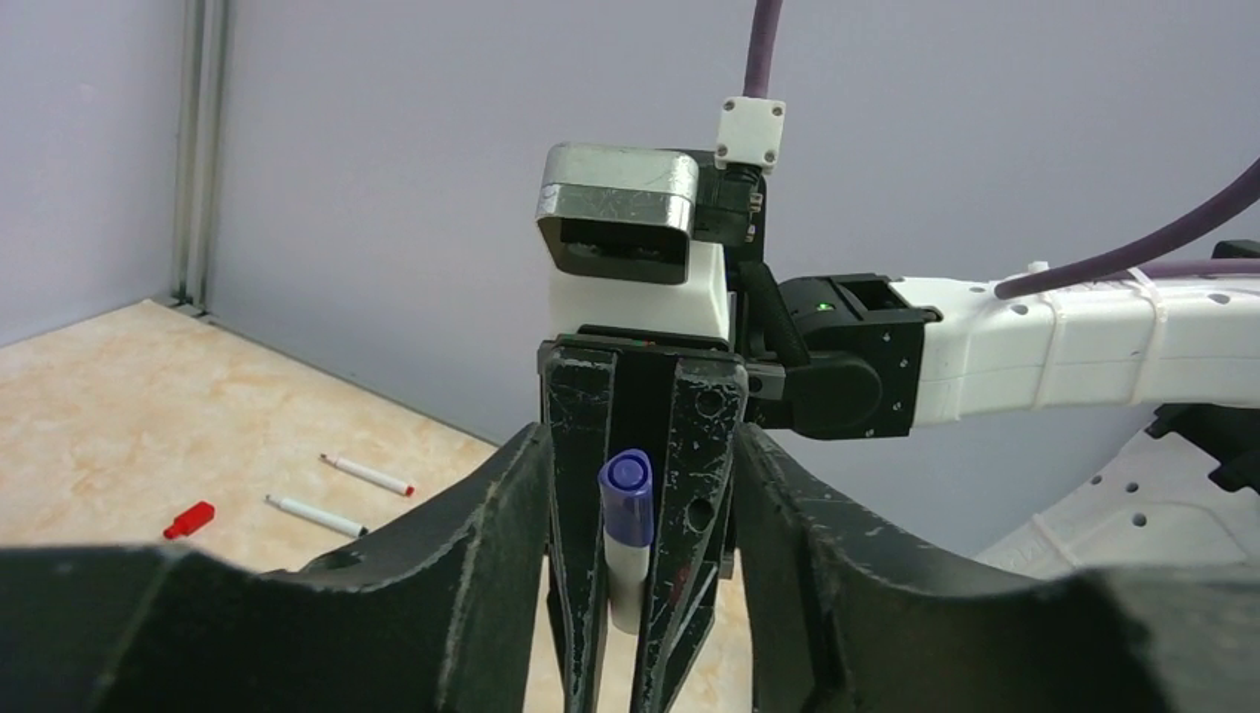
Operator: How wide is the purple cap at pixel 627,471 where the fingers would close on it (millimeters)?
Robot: 12 mm
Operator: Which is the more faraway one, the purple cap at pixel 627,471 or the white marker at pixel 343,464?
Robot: the white marker
